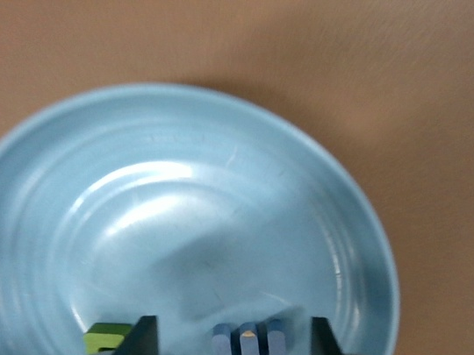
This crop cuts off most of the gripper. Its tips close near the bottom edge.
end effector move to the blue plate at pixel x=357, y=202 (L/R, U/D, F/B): 51 mm to the right, then 69 mm up, then 25 mm back
